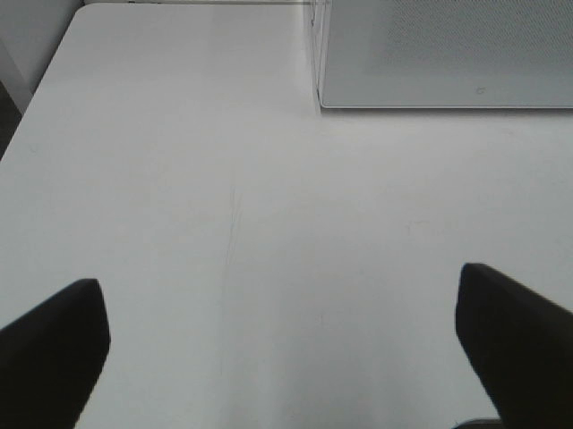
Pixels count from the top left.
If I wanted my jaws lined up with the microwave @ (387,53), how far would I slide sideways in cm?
10.8cm to the right
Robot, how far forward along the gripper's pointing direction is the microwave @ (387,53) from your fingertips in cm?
36.4cm
